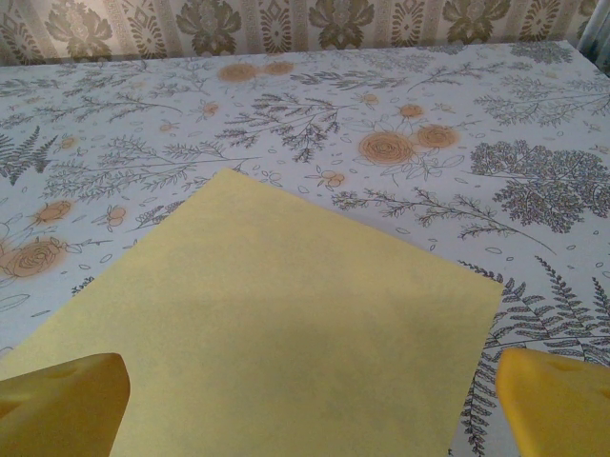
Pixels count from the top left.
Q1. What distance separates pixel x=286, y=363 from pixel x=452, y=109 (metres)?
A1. roughly 0.251 m

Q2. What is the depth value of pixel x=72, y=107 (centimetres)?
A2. Approximately 33.7 cm.

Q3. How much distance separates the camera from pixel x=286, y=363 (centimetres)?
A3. The depth is 17.4 cm.

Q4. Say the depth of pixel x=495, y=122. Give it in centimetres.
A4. 29.7 cm from the camera.

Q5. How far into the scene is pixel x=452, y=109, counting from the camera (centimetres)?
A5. About 31.1 cm.

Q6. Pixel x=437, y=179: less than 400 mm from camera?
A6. yes

